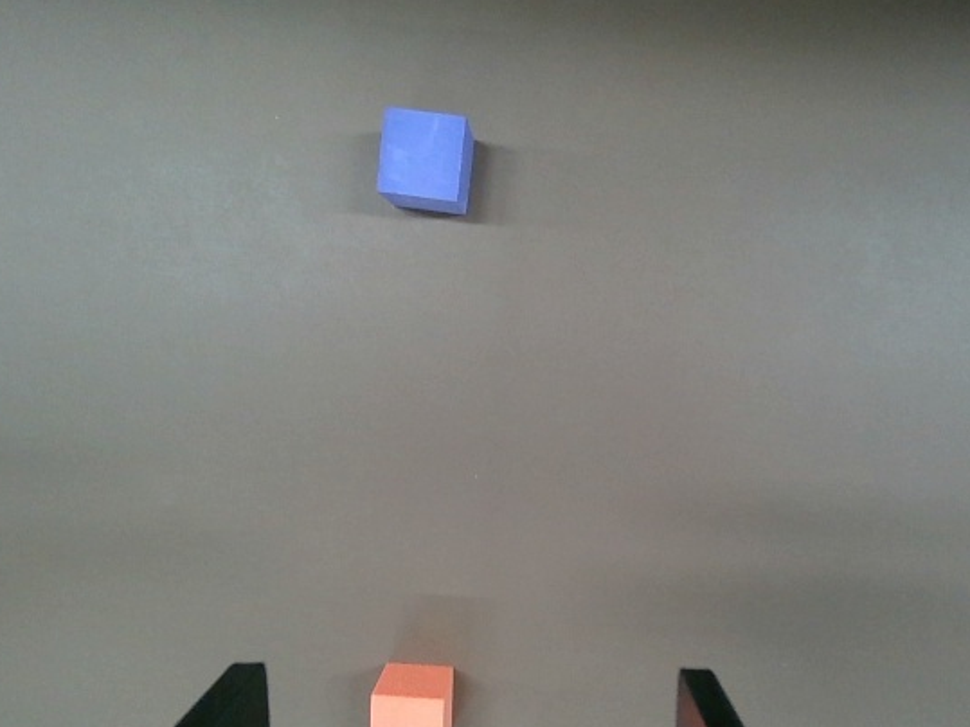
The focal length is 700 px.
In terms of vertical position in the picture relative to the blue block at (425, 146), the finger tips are further down.
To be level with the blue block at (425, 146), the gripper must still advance 15 inches.
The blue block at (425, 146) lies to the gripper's left.
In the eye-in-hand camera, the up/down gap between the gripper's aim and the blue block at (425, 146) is 9 inches up.
